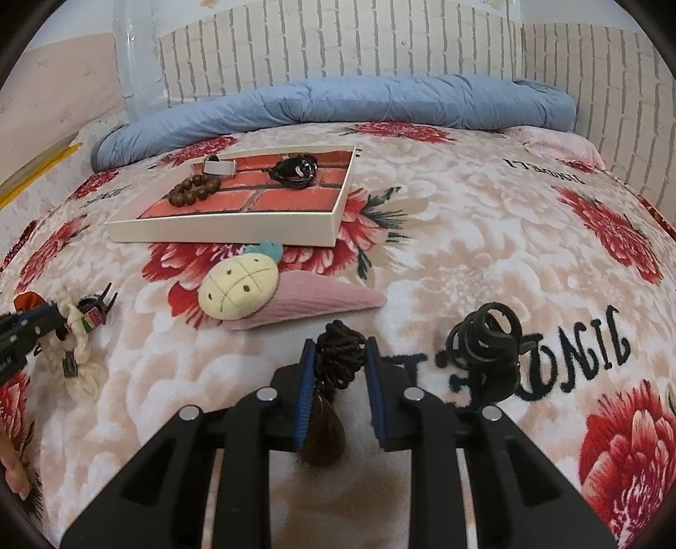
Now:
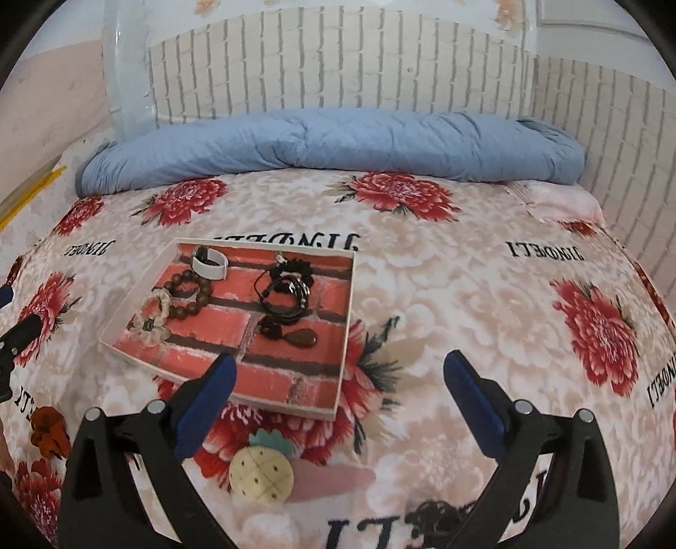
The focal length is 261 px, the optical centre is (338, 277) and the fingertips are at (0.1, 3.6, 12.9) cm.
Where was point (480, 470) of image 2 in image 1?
[520, 300]
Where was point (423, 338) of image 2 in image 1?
[426, 197]
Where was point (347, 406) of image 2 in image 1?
[349, 239]
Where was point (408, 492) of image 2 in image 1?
[435, 322]
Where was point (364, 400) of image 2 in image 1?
[368, 234]
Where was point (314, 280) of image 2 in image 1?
[317, 169]
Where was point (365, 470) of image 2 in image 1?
[373, 294]
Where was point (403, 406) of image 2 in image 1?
[412, 239]
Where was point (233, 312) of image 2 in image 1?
[239, 192]
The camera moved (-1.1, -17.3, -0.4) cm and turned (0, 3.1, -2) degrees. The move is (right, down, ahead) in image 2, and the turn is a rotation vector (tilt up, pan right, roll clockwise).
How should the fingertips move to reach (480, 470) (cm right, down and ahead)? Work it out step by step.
In image 1: (520, 300)
Lens distortion: too large to triangulate
Depth ≈ 18.1 cm
Right of the camera ≈ 14.4 cm
Down from the camera ≈ 19.8 cm
Offset = (right, down, depth) - fingertips = (14.4, 19.8, 18.1) - (0.1, 3.6, 12.9) = (14.3, 16.2, 5.2) cm
Would closing now pinch that exact spot? no
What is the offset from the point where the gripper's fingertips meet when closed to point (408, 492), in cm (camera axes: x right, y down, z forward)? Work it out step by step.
In image 1: (435, 322)
Lens distortion: too large to triangulate
Depth ≈ 17.9 cm
Right of the camera ≈ 6.7 cm
Down from the camera ≈ 20.6 cm
Offset = (right, down, depth) - fingertips = (6.7, 20.6, 17.9) - (0.1, 3.6, 12.9) = (6.6, 17.0, 5.0) cm
Would closing now pinch that exact spot? no
